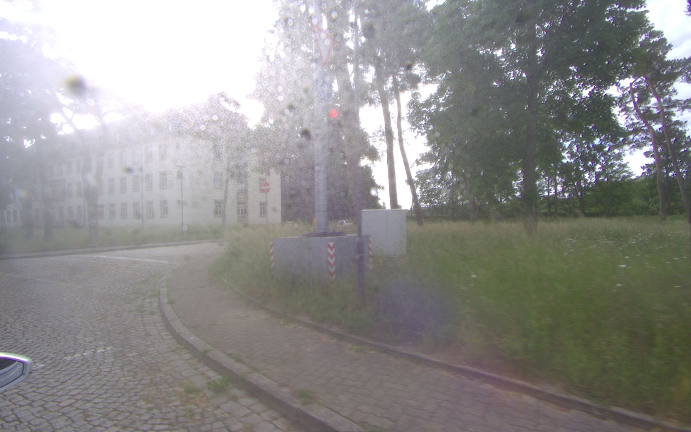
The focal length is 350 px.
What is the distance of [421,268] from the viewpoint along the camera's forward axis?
18.7 feet

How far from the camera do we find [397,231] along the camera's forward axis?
8.22 m

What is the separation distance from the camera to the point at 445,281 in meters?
5.49

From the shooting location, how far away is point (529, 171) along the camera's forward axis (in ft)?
51.9

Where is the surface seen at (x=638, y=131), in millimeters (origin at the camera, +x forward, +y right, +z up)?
(42913, 35592, 10633)

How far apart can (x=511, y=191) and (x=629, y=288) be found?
1510 centimetres

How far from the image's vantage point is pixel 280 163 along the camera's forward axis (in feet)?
71.1

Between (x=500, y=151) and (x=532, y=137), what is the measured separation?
7.34 feet

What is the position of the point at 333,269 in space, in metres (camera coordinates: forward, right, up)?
(5.84, -0.20, -0.75)

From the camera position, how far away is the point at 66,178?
57.0 m

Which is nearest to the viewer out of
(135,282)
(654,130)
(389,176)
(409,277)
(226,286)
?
(409,277)

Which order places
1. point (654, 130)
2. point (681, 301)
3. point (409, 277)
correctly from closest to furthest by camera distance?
1. point (681, 301)
2. point (409, 277)
3. point (654, 130)

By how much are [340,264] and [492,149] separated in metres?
12.4

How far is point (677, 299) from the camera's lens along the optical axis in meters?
3.54

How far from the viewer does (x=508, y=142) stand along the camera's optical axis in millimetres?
16755

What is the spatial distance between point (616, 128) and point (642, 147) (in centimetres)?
3982

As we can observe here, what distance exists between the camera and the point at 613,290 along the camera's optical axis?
11.8 feet

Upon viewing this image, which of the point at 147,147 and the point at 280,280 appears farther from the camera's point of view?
the point at 147,147

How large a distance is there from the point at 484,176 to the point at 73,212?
212ft

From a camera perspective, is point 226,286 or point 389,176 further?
point 389,176

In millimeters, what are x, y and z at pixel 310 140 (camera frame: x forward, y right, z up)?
(6934, -703, 1551)

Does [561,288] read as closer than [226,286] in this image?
Yes

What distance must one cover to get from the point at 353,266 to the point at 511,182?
49.2ft
